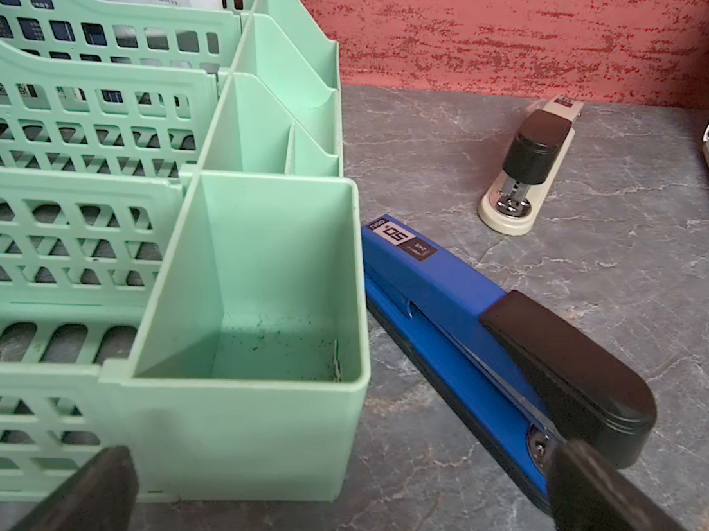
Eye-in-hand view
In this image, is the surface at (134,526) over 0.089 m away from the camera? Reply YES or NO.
YES
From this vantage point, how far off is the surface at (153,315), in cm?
I'd say 12.4 cm.
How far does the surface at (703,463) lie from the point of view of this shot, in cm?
I'd estimate 21.0 cm.
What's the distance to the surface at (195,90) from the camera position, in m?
Estimated at 0.221 m.
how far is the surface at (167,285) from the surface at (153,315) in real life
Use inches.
Estimated: 0.5 in.
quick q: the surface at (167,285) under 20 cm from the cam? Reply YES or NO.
YES
